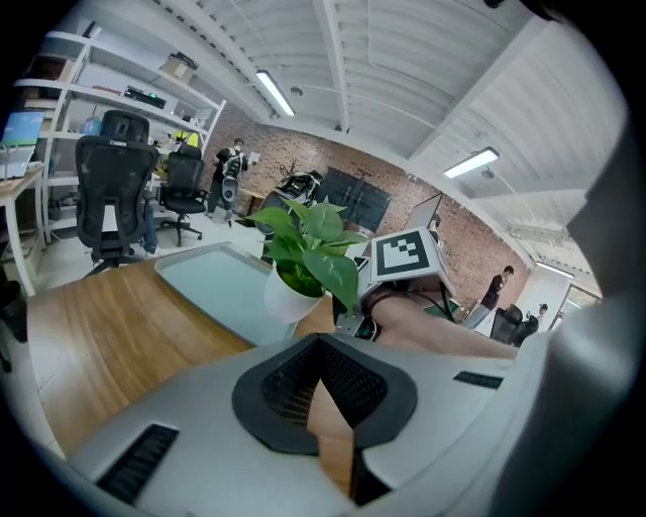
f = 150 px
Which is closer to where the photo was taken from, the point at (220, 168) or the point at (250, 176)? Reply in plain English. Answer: The point at (220, 168) is closer.
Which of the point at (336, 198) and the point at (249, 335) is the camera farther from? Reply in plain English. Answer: The point at (336, 198), it's more distant.
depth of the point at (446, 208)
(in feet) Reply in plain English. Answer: Somewhere near 8.8 ft.
